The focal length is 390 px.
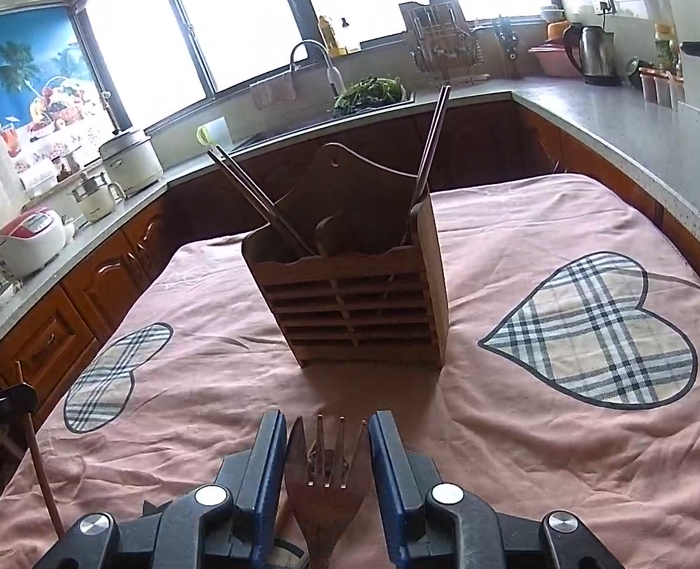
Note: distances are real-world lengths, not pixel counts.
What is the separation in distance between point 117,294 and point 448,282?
1.236m

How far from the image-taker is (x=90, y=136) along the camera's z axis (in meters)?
1.872

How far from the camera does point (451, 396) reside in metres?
0.293

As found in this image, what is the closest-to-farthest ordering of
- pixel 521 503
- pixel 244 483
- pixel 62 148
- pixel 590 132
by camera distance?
pixel 244 483 < pixel 521 503 < pixel 590 132 < pixel 62 148

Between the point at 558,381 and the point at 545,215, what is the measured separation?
290mm

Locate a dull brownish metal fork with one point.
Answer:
(324, 488)

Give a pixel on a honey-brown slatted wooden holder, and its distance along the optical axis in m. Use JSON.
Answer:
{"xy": [355, 309], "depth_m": 0.319}

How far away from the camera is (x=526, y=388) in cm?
27.4

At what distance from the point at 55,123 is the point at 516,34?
235.8 cm

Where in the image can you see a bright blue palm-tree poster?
(27, 67)

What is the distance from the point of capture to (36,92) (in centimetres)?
144.9

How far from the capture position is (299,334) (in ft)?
1.158

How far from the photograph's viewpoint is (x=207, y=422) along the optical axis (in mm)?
339

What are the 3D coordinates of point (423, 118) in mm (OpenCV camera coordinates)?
(260, -578, 1261)

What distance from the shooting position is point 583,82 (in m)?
1.126

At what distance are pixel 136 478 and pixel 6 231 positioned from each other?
4.289ft

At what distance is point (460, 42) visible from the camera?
1.389m

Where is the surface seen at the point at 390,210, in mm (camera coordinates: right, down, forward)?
(34, -61, 321)

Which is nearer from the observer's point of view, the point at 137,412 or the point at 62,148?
the point at 137,412

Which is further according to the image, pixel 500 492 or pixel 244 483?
pixel 500 492
